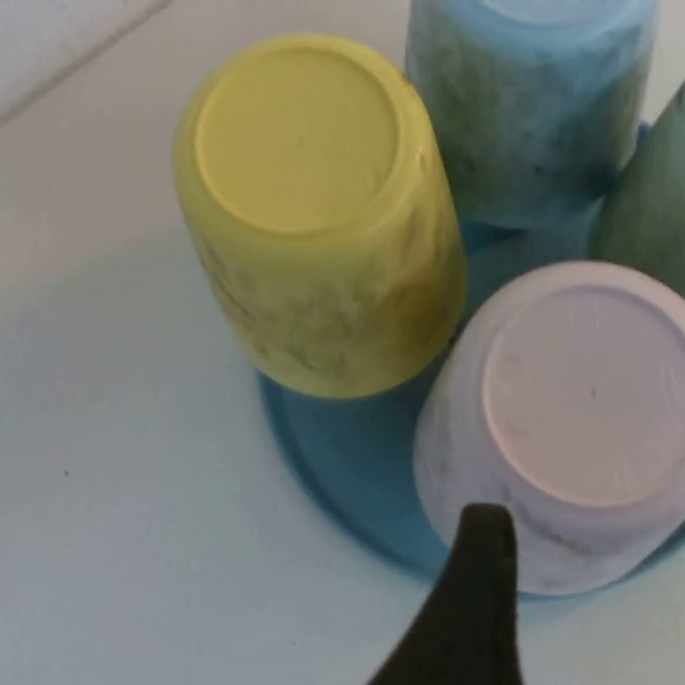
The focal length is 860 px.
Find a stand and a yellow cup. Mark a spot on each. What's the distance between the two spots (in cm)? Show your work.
Stand: pixel (337, 457), depth ~ 33.2 cm
Yellow cup: pixel (316, 216), depth ~ 18.1 cm
Gap in the image plane ~ 7.0 cm
Depth gap = 33.2 - 18.1 = 15.1 cm
Total distance = sqrt(gap in the image plane**2 + depth gap**2) = sqrt(7.0**2 + 15.1**2) = 16.6 cm
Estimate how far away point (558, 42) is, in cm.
19.4
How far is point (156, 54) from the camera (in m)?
0.38
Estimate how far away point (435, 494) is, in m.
0.21
